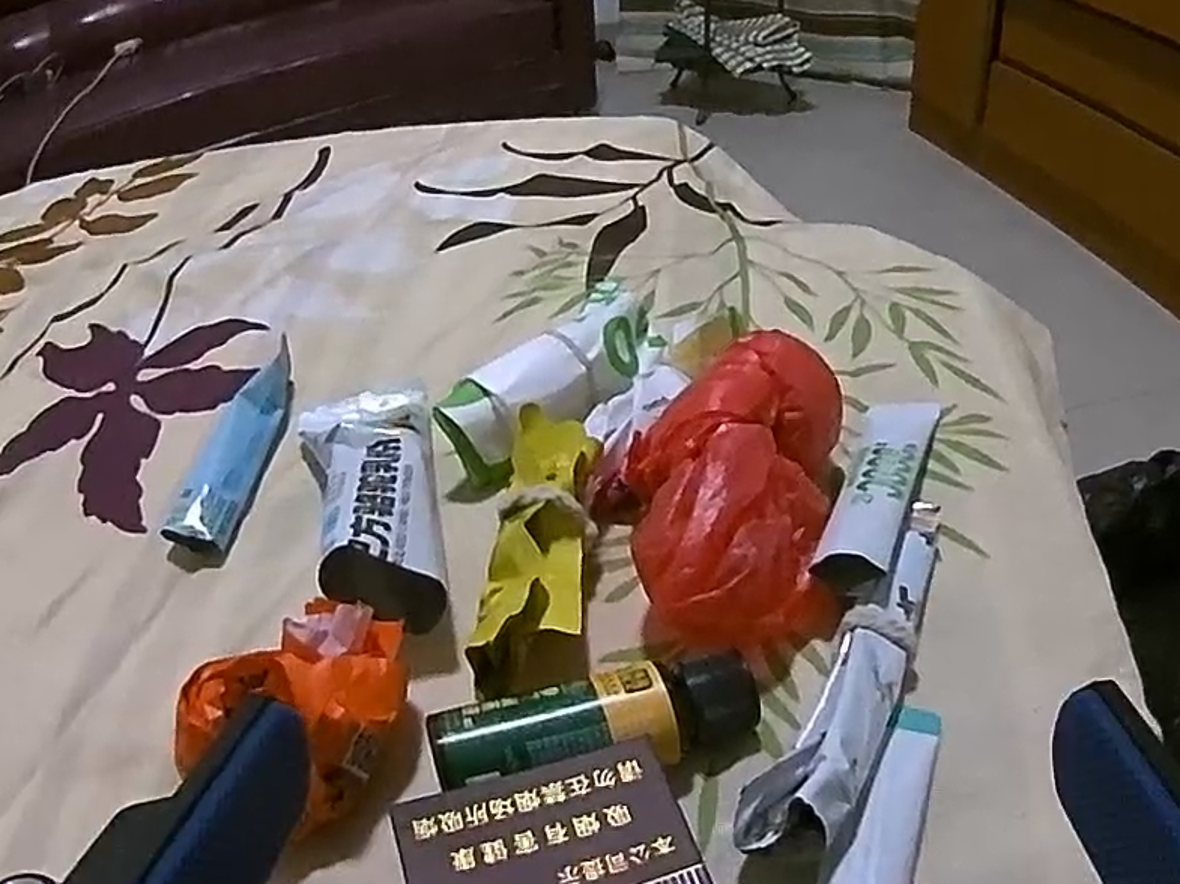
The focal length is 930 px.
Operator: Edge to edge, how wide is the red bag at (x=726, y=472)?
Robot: about 5.2 centimeters
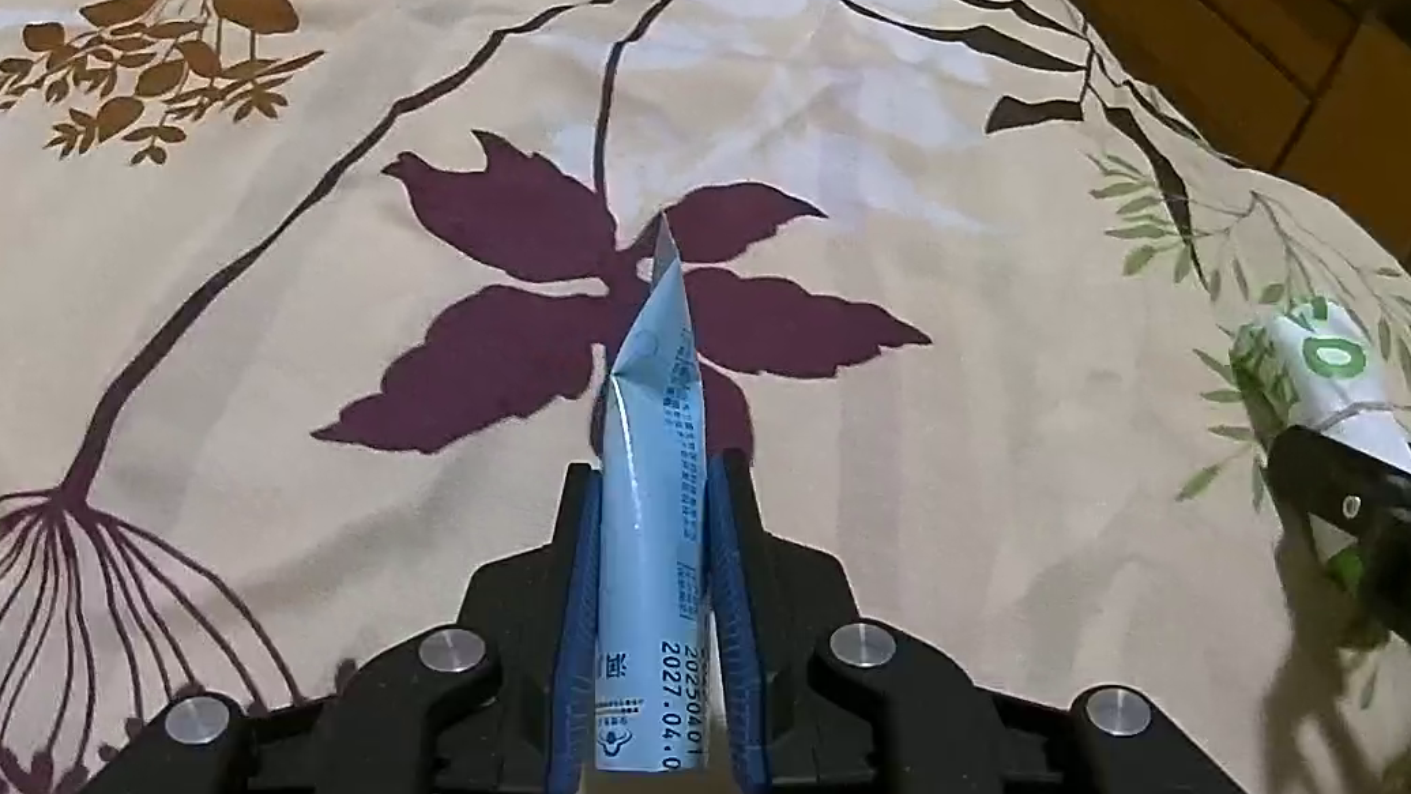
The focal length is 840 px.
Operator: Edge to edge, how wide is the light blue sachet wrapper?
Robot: about 1.4 centimeters
